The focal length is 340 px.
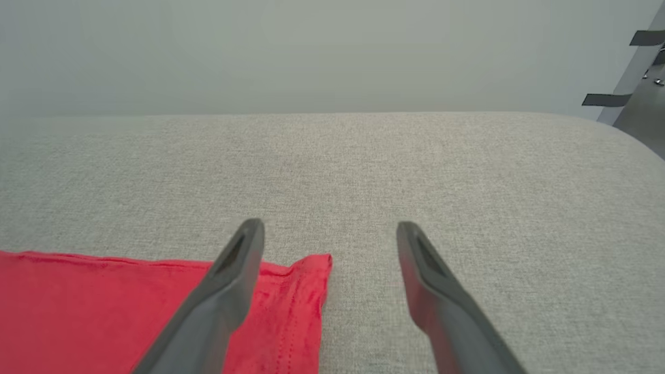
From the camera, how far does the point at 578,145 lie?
1.022 feet

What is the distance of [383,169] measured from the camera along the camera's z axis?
27.7cm

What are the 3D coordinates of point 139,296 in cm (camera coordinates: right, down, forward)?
(-11.1, 6.3, 18.4)

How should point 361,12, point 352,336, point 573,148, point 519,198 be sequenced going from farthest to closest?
point 361,12 > point 573,148 > point 519,198 > point 352,336

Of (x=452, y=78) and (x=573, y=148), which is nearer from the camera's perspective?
(x=573, y=148)

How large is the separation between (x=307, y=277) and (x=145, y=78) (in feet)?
1.766

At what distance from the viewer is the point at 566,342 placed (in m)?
0.170

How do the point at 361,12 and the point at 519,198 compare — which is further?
the point at 361,12

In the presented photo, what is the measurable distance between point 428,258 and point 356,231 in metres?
0.133

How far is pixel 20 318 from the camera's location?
174 millimetres

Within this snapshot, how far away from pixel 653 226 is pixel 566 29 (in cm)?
34.1

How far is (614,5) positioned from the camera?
0.434 m

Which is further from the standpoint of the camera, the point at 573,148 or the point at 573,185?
the point at 573,148

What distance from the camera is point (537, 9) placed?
44.6 cm

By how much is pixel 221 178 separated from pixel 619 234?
0.939 ft

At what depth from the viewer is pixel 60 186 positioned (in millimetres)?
261

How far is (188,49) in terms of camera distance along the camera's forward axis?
0.518m

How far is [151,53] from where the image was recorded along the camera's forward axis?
0.526m

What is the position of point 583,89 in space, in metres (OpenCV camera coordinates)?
(0.374, -0.145, 0.512)

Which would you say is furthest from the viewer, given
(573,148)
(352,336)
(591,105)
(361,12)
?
(591,105)

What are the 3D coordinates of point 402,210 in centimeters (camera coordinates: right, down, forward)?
(4.9, 1.7, 23.9)

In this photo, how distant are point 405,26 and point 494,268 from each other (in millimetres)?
381

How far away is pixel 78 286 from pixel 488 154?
31.6 cm
